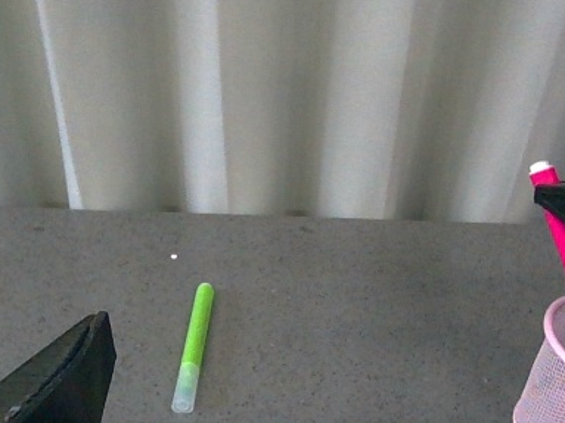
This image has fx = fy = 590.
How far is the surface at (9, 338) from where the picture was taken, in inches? Approximately 19.0 inches.
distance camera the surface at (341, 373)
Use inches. Maybe 18.2 inches.
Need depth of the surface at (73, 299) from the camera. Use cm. Looks like 52.5 centimetres.
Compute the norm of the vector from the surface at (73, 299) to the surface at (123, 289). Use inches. Best guess: 1.7 inches.
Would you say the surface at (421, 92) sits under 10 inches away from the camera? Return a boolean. false
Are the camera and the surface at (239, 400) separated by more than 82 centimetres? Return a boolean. false
